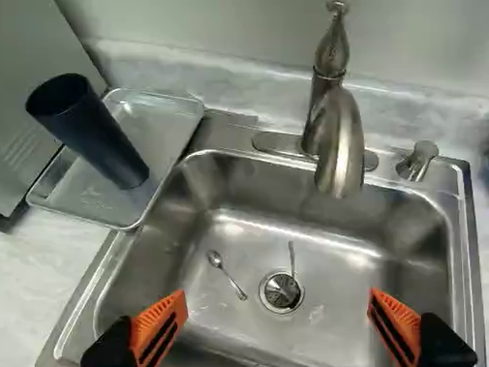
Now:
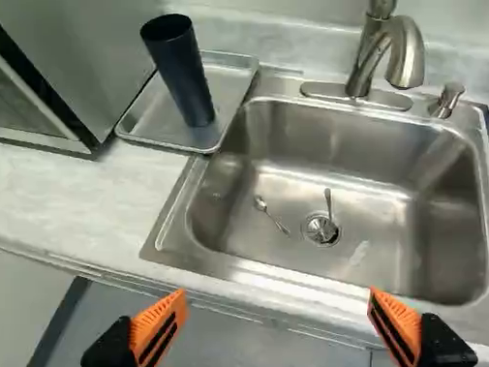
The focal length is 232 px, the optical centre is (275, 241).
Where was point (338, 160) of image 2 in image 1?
[300, 213]
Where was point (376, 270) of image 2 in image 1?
[342, 343]
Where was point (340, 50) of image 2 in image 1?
[298, 96]
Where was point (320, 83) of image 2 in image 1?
[274, 134]
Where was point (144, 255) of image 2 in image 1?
[41, 365]
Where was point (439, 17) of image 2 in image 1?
[410, 64]
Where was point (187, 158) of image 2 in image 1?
[108, 231]
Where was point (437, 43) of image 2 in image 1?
[407, 93]
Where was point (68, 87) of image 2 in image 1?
out of view
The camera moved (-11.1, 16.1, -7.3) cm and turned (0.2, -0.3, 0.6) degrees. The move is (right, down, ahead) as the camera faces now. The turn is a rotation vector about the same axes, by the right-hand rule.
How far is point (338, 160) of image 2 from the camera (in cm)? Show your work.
In image 1: (300, 213)
Lens distortion: small
With the camera's turn undone = (300, 213) rotated by (-0.2, 0.3, -0.6) degrees = (301, 214)
Shift in y = 214 - 160 = 54 px
Pixels from centre = 214 - 241 = -27 px
Depth = (focal length * move down - pixels from centre * move ahead) / shift = (232 * 16.1 - (-27) * (-7.3)) / 54 = (3735.2 - 197.1) / 54 = 3538.1 / 54 = 65.5 cm
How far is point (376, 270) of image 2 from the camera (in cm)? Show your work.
In image 1: (342, 343)
Lens distortion: small
With the camera's turn undone = (342, 343) rotated by (-0.2, 0.3, -0.6) degrees = (344, 343)
Shift in y = 343 - 270 = 73 px
Pixels from centre = 343 - 241 = 102 px
Depth = (focal length * move down - pixels from centre * move ahead) / shift = (232 * 16.1 - 102 * (-7.3)) / 73 = (3735.2 - (-744.6)) / 73 = 4479.8 / 73 = 61.4 cm
